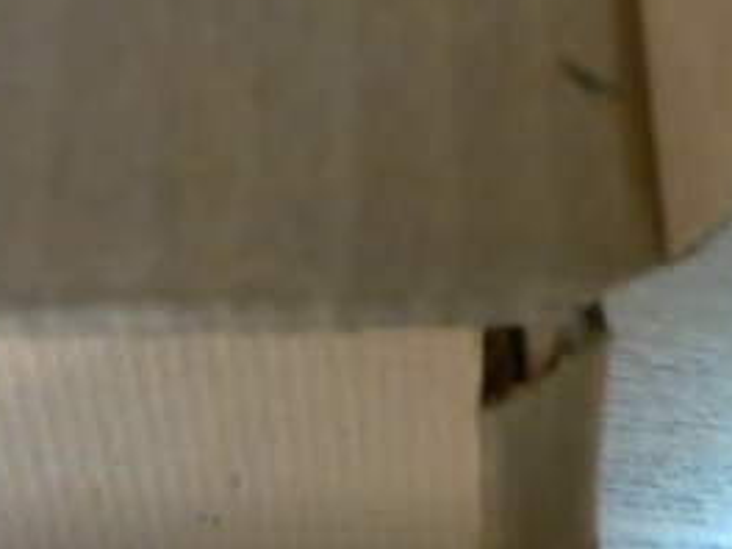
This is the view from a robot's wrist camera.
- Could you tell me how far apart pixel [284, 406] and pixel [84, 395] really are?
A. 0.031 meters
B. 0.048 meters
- A
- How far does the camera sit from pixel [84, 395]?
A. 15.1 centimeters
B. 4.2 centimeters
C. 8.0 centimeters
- A
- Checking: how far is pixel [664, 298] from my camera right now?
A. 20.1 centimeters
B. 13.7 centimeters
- B
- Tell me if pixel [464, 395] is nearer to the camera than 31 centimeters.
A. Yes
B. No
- A
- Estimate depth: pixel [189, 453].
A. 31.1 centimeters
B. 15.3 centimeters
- B
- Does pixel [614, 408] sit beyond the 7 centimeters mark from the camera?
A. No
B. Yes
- B
